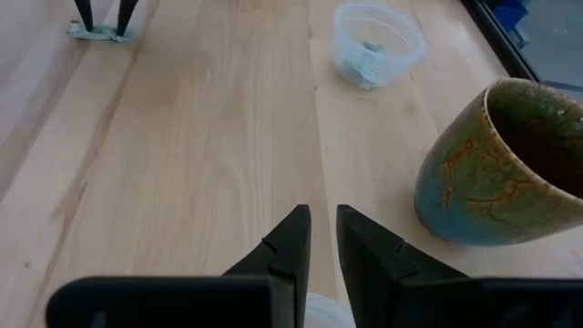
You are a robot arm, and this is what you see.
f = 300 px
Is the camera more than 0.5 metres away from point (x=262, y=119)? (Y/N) N
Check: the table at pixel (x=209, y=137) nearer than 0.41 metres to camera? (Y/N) Y
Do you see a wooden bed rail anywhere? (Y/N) N
